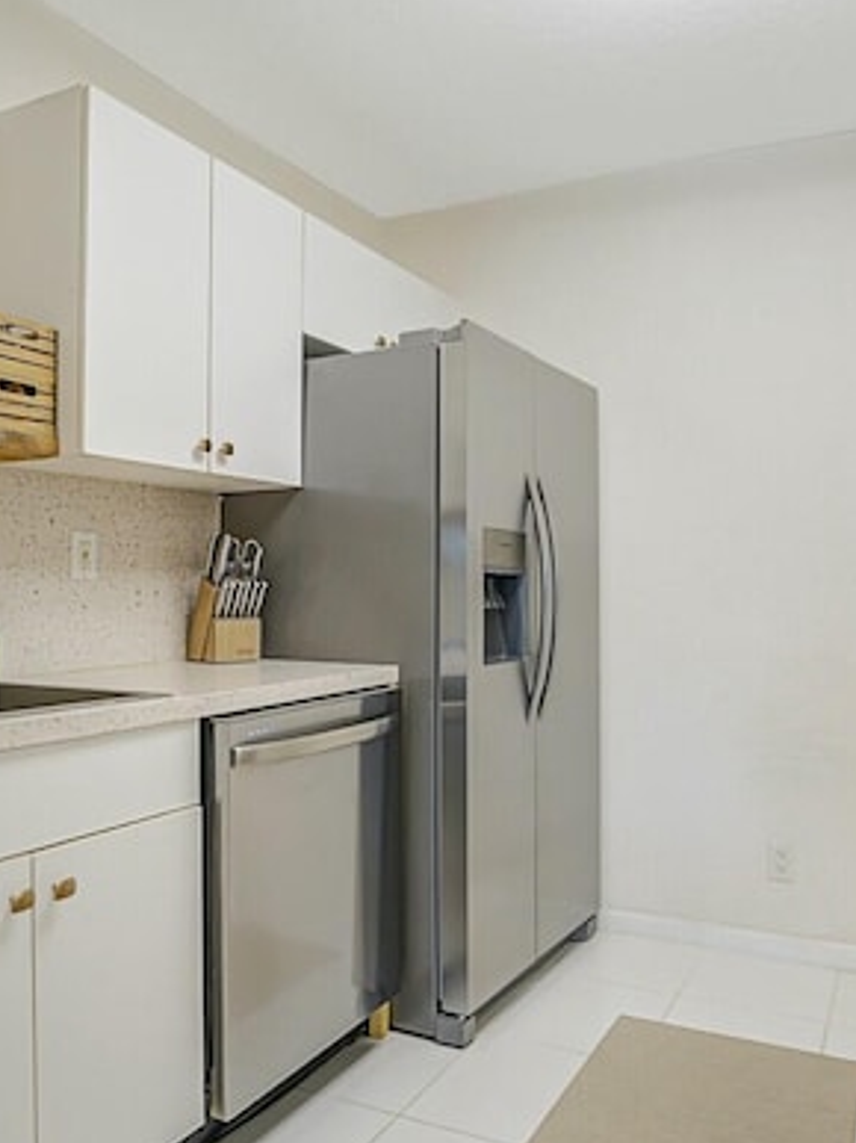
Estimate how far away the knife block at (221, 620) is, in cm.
236.2
